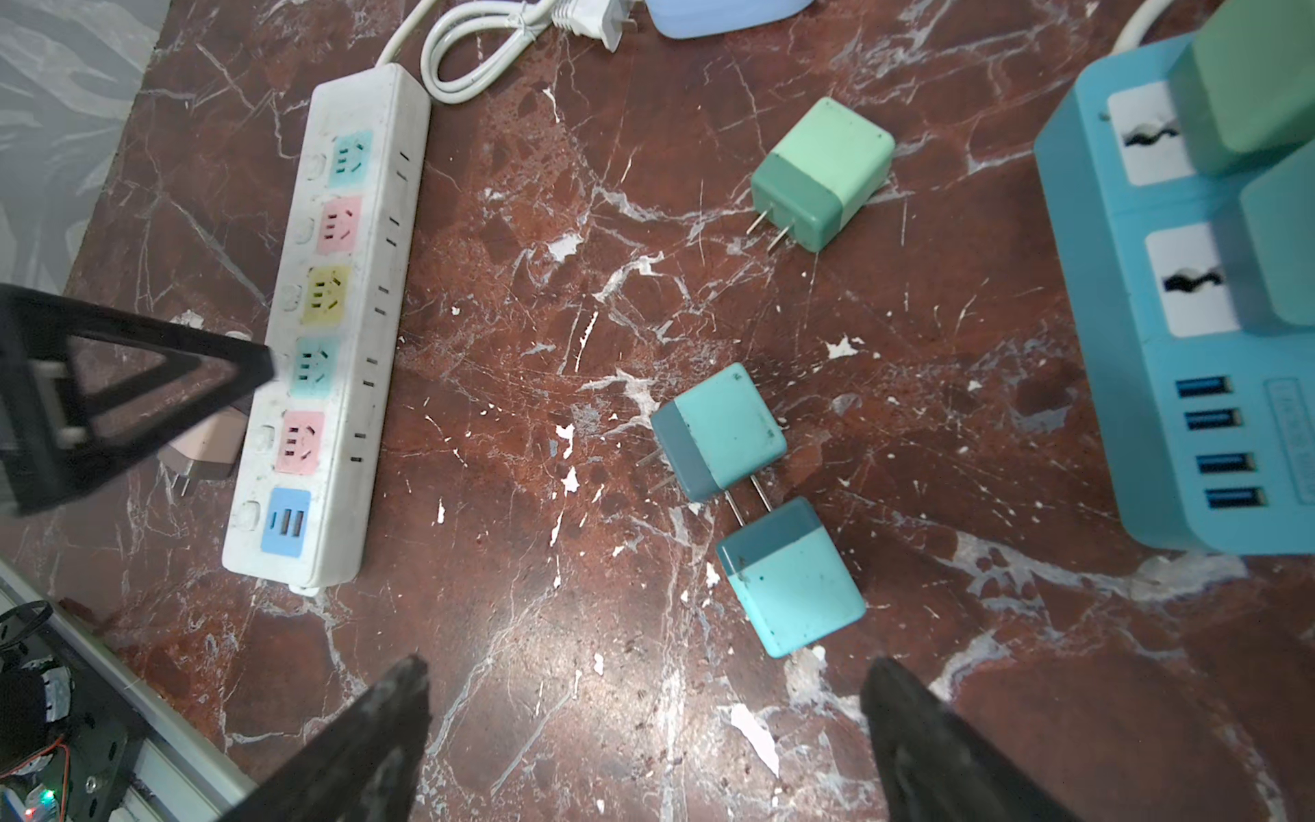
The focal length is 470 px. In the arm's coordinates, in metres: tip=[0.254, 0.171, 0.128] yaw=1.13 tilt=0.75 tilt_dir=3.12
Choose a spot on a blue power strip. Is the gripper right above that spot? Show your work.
Blue power strip: at (1175, 378)
Going straight down, the gripper lands at: (731, 590)
Error right in the image ≈ 0.144 m
Error up in the image ≈ 0.069 m
Image right, in the arm's axes = (cos(yaw), sin(yaw)) = (cos(1.13), sin(1.13)) = (0.427, 0.904)
Image up, in the arm's axes = (-sin(yaw), cos(yaw)) = (-0.904, 0.427)
Move = error right × image right + error up × image up = 0.144 × (0.427, 0.904) + 0.069 × (-0.904, 0.427) = (-0.001, 0.160) m
Goal = tip + move = (0.254, 0.171) + (-0.001, 0.160) = (0.253, 0.331) m
Distance to move = √((-0.001)² + 0.160²) = 0.160 m
Lined up (within 0.02 m)? 0.160 ≥ 0.02, so no
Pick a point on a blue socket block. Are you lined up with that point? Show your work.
Blue socket block: at (783, 563)
Going straight down, the gripper lands at: (731, 590)
Error right in the image ≈ 0.024 m
Error up in the image ≈ 0.014 m
Image right, in the arm's axes = (cos(yaw), sin(yaw)) = (cos(1.13), sin(1.13)) = (0.427, 0.904)
Image up, in the arm's axes = (-sin(yaw), cos(yaw)) = (-0.904, 0.427)
Move = error right × image right + error up × image up = 0.024 × (0.427, 0.904) + 0.014 × (-0.904, 0.427) = (-0.002, 0.028) m
Goal = tip + move = (0.254, 0.171) + (-0.002, 0.028) = (0.252, 0.199) m
Distance to move = √((-0.002)² + 0.028²) = 0.028 m
Lined up (within 0.02 m)? 0.028 ≥ 0.02, so no
